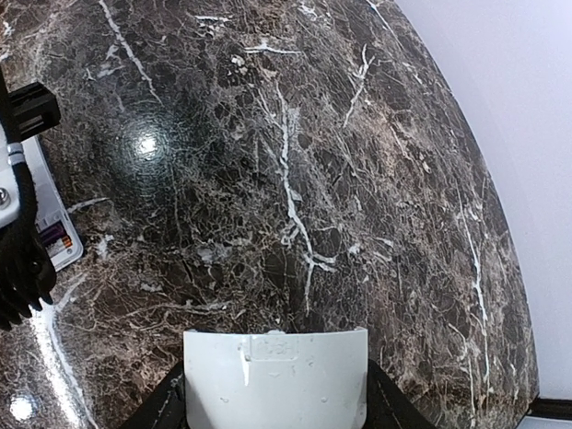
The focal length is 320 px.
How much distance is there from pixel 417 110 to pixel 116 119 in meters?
0.371

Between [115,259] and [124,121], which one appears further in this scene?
[124,121]

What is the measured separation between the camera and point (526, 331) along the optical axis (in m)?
0.395

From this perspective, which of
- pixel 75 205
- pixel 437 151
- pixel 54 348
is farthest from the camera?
pixel 437 151

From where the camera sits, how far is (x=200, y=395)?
0.079 m

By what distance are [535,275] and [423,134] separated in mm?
327

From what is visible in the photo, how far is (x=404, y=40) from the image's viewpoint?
45.0cm

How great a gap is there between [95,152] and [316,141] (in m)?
0.206

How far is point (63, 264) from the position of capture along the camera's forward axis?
0.603ft

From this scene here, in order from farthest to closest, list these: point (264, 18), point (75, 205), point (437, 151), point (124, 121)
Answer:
point (437, 151)
point (264, 18)
point (124, 121)
point (75, 205)

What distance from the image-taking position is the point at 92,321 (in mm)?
188

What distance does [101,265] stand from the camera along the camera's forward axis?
0.202 m

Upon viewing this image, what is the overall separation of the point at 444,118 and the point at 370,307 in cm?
31.7

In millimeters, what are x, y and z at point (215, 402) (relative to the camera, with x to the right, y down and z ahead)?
(-20, 54, 78)

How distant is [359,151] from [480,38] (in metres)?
0.350

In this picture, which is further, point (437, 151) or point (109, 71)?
point (437, 151)

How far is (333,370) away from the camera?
0.081 meters

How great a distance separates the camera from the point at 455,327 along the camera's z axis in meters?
0.324

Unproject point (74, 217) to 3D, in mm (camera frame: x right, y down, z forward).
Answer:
(-160, 2, 201)

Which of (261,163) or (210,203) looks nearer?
(210,203)

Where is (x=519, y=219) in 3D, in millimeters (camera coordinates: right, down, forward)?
(397, 8, 438)

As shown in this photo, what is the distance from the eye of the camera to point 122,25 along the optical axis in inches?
10.15

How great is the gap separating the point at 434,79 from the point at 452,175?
0.579 feet
